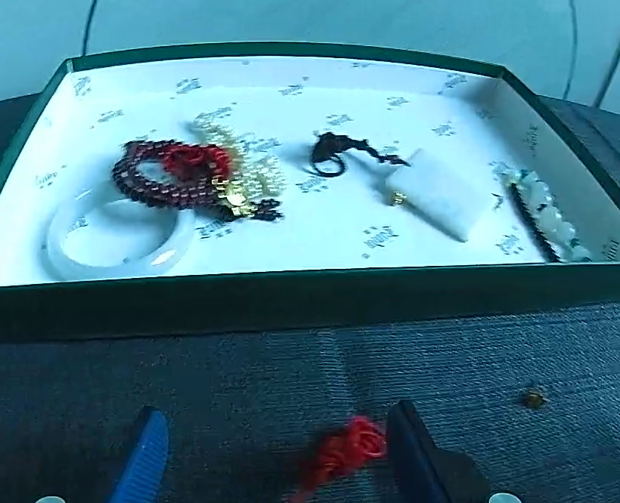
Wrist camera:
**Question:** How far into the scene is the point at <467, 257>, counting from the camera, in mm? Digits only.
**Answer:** 221

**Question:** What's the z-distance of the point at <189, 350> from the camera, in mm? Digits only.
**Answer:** 169

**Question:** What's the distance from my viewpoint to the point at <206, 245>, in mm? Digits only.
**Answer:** 206

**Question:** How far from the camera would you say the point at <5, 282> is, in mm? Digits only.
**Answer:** 173

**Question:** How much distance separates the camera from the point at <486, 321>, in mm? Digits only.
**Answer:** 196

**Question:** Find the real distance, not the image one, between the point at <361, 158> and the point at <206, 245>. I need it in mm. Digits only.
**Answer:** 111

